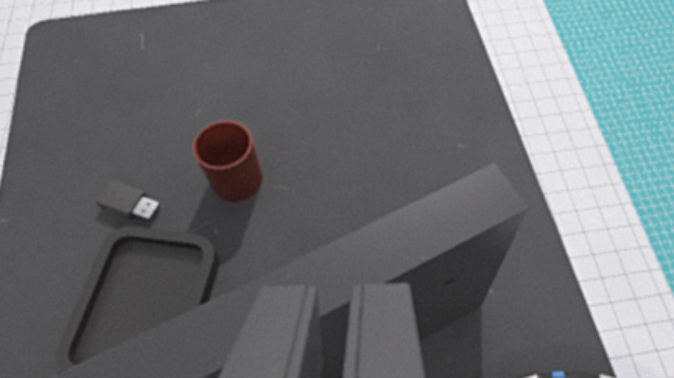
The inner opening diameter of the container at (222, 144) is 33 mm.
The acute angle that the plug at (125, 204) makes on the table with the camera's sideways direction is 23°.
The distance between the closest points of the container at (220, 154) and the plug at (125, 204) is 33 mm.
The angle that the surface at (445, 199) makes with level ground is 0°.
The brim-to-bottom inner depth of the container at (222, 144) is 35 mm.
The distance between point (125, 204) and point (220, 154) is 66 mm.
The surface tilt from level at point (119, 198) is 0°.
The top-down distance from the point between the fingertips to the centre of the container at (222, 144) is 188 mm.
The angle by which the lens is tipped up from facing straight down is 30°.
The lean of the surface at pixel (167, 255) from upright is 90°.
